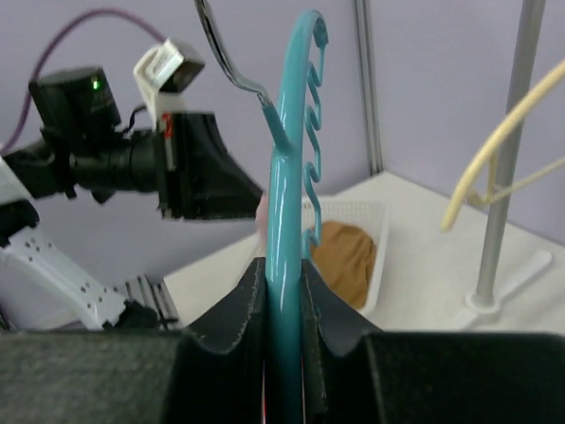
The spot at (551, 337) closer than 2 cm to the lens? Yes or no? no
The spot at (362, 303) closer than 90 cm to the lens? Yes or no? yes
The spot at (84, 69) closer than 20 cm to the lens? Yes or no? no
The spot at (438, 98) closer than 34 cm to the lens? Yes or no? no
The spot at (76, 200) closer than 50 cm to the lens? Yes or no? no
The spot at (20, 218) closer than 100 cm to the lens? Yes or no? yes
